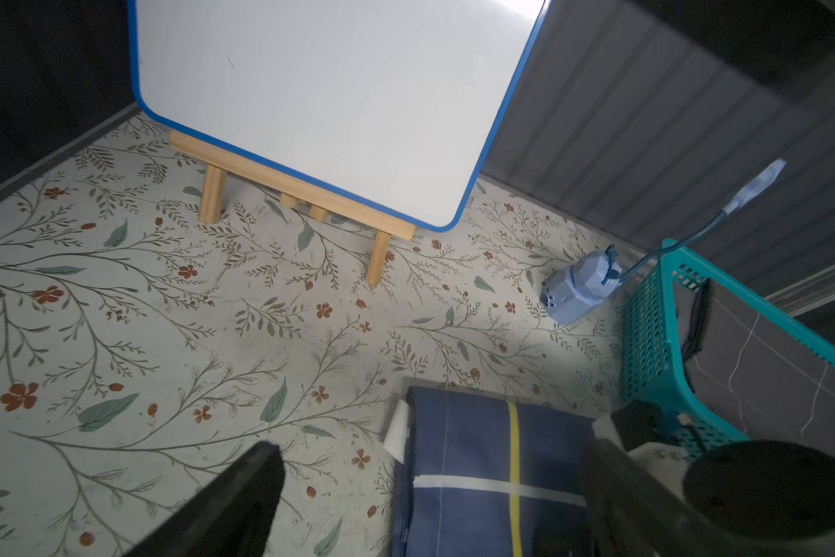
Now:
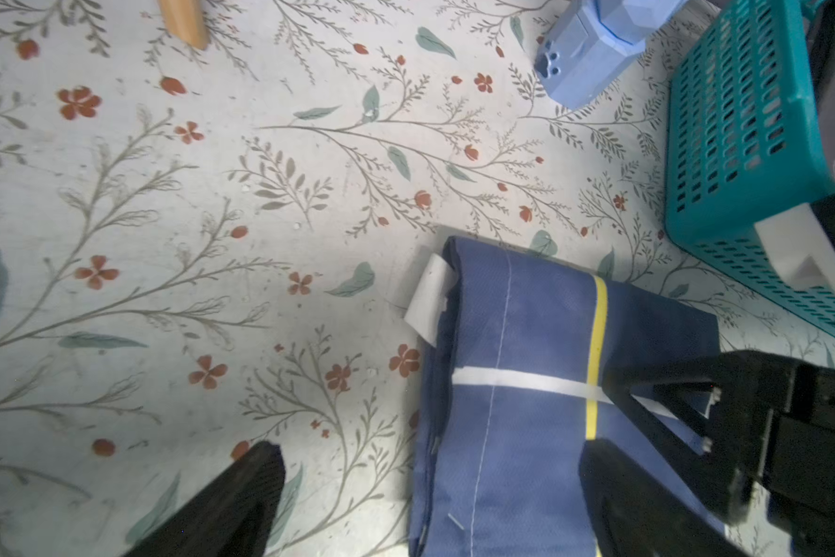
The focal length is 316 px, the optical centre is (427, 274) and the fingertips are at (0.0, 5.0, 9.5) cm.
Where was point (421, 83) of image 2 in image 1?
[476, 306]
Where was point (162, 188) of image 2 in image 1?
[351, 354]
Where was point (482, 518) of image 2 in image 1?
out of view
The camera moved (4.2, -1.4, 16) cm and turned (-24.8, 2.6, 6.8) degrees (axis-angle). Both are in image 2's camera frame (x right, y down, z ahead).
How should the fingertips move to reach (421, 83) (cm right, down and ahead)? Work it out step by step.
Match in image 1: (476, 306)
Lens distortion: small, but non-square pixels can throw off triangulation
Depth by eye ≈ 22.2 cm
Right of the camera ≈ -0.4 cm
Down from the camera ≈ -12.5 cm
From the fingertips = (right, down, depth) - fingertips = (-0.4, -12.5, 22.2) - (0.0, 5.0, 9.5) = (-0.4, -17.5, 12.7) cm
If I closed now, would that point be between the fingertips? no
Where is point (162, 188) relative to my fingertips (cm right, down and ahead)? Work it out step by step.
Match in image 1: (351, 354)
Lens distortion: small
Without the rotation = (351, 354) rotated by (24.8, -2.6, -6.8) degrees = (339, 225)
Shift in x = 339 - 162 = 177 px
Pixels from centre = 339 - 427 = -88 px
Depth = (focal length · move right - pixels from centre · move ahead) / shift = (316 · 4.2 - (-88) · 16) / 177 = (1327.2 - (-1408)) / 177 = 2735.2 / 177 = 15.5 cm
Right of the camera ≈ -13.0 cm
Down from the camera ≈ -4.0 cm
From the fingertips = (right, down, depth) - fingertips = (-13.0, -4.0, 15.5) - (0.0, 5.0, 9.5) = (-13.0, -9.0, 6.0) cm
If I closed now, would that point be between the fingertips? no
